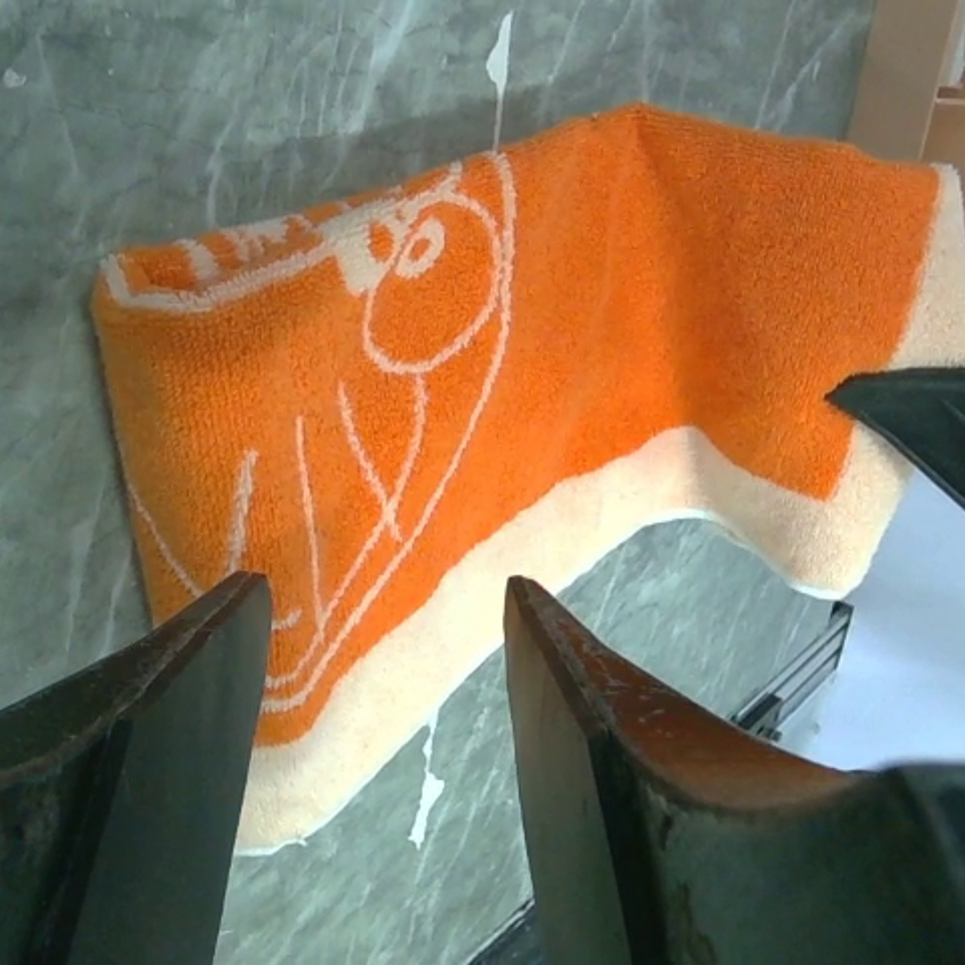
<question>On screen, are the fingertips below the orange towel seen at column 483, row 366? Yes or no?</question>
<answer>Yes.</answer>
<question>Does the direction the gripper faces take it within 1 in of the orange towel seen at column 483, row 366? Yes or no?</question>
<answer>no</answer>
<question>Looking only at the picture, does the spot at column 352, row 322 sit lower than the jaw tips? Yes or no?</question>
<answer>No.</answer>
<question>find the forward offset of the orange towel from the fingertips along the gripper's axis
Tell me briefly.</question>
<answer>4.6 in along the approach axis.</answer>
